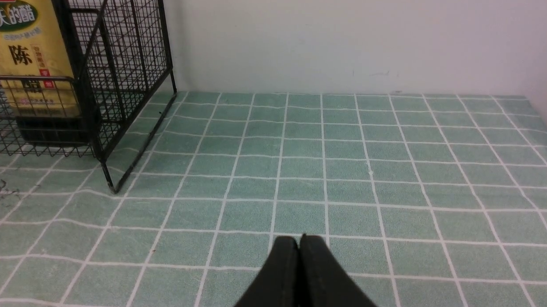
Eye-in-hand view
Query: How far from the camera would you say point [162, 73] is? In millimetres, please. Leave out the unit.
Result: 528
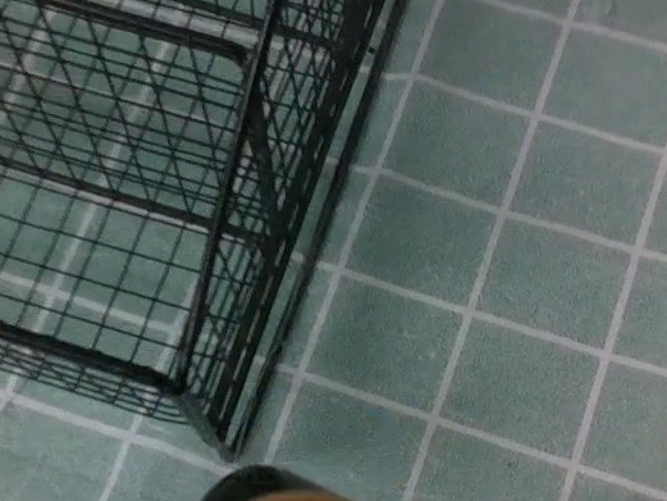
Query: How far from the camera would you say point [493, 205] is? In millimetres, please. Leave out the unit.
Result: 416
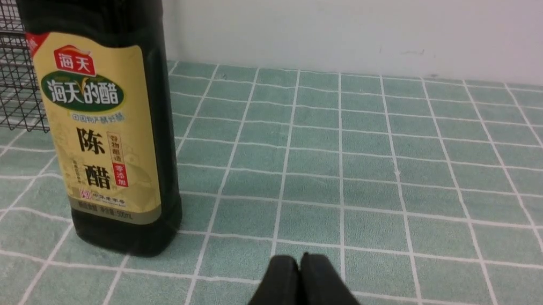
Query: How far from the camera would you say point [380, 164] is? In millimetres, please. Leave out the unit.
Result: 417
